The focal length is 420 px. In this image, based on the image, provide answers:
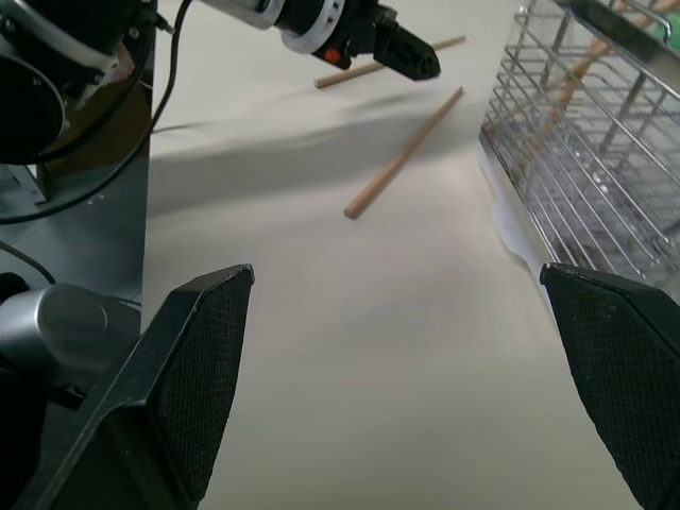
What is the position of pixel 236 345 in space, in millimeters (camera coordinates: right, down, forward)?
(-21, 19, 89)

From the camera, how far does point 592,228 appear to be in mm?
217

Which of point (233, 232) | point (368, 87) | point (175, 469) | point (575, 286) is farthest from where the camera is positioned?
point (368, 87)

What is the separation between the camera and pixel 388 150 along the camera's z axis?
0.367 m

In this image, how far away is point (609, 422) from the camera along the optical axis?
7.6 centimetres

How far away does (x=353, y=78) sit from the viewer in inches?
17.95

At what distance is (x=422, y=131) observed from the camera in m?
0.387

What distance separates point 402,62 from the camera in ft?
1.184

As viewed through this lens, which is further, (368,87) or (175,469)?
(368,87)

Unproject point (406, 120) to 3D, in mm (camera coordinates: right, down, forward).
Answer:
(68, -128, 401)

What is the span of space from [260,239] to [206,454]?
225 millimetres

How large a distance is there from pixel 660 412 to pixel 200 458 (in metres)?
0.073

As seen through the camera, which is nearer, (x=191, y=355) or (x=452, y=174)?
(x=191, y=355)

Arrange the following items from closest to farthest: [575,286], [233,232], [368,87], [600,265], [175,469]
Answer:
1. [175,469]
2. [575,286]
3. [600,265]
4. [233,232]
5. [368,87]

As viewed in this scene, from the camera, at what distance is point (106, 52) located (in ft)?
0.867

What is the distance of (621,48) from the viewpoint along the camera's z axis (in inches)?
6.60

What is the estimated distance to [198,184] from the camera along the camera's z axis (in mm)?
329

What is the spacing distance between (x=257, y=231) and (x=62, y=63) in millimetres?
158

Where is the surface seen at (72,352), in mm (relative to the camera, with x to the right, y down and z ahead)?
(-234, 87, 368)

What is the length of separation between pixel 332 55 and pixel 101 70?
0.561 ft

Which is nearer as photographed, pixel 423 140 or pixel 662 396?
pixel 662 396

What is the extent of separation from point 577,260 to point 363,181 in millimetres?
165

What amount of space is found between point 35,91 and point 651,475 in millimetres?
324
